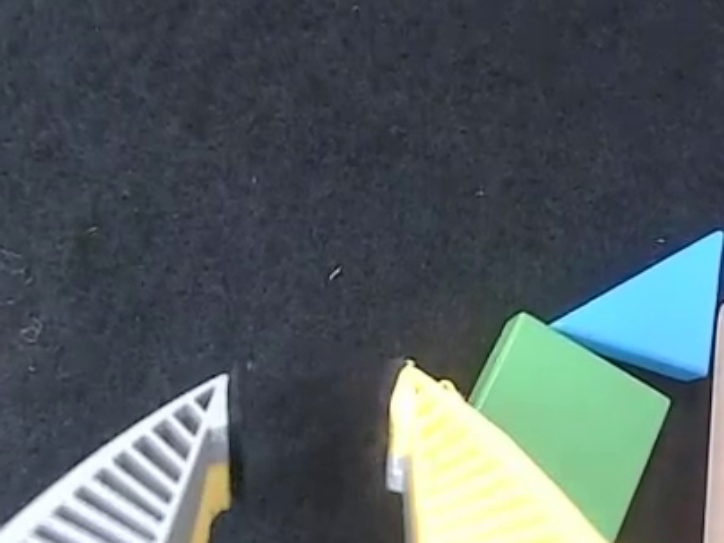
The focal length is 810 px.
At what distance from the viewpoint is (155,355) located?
6.29 inches

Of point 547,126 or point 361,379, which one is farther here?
point 547,126

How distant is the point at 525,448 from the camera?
0.525 feet

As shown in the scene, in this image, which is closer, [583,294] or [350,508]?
[350,508]

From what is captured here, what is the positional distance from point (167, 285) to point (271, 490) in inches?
1.81

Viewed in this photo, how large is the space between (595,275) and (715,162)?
0.04 metres

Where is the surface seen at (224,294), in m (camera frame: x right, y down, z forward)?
(-0.028, 0.005, 0.167)

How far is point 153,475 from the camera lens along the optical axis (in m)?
0.10

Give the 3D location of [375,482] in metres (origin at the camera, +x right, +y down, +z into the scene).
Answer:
(0.003, 0.042, 0.162)

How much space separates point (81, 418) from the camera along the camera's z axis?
153 mm

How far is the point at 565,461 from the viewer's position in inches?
6.33

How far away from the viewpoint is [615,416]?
166 millimetres

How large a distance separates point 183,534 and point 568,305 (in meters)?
0.11

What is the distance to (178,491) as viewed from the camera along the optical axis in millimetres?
99

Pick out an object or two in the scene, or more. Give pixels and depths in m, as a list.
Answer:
- light blue triangle (651,314): 0.179 m
- green square (572,420): 0.163 m

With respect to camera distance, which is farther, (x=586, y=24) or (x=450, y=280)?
(x=586, y=24)

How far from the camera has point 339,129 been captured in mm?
185

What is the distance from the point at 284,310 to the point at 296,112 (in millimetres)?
47
